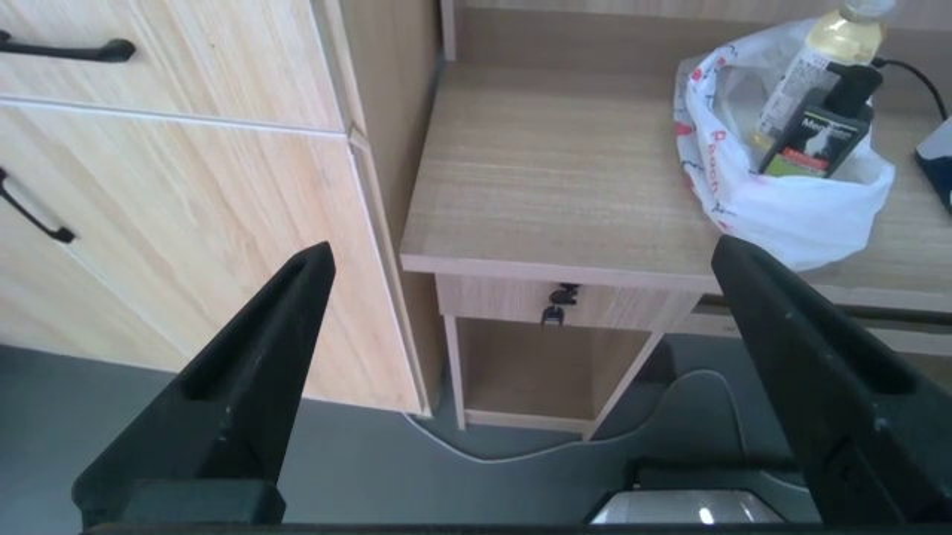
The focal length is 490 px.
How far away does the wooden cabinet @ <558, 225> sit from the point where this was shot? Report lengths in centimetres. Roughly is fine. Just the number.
51
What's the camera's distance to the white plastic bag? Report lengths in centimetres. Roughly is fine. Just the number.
43
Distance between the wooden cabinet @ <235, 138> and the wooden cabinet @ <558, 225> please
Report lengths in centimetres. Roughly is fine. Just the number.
32
